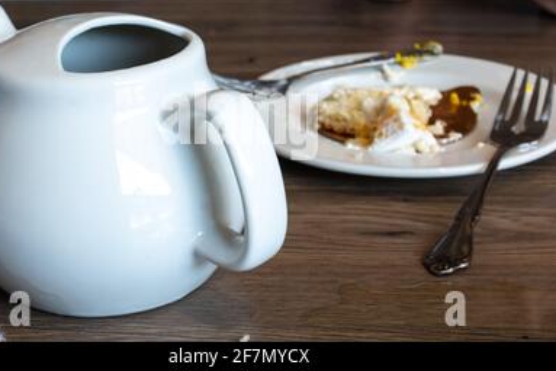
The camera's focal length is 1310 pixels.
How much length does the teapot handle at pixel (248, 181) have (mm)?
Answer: 83
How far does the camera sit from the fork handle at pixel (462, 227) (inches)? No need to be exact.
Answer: 29
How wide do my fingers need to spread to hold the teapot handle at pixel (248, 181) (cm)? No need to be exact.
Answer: 2
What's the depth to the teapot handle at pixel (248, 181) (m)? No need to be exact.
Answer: 0.62
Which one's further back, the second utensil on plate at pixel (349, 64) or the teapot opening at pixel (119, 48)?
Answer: second utensil on plate
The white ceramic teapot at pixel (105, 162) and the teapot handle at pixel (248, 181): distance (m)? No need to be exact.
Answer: 0.07
